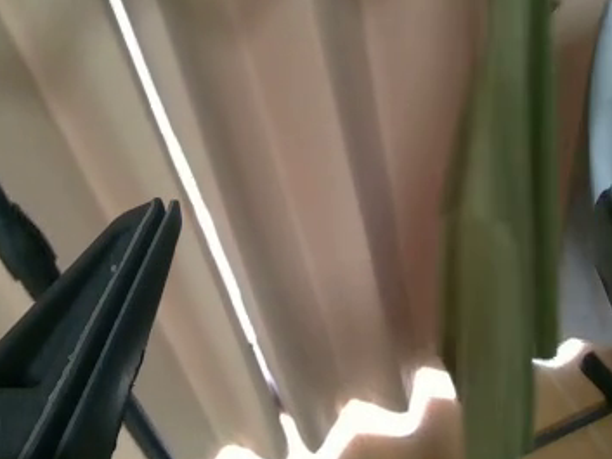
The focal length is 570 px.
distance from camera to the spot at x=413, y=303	0.962 m
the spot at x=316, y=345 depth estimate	0.980 m
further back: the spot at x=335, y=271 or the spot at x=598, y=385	the spot at x=598, y=385
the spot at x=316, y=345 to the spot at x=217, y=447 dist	0.337 m
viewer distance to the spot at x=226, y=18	0.627 m
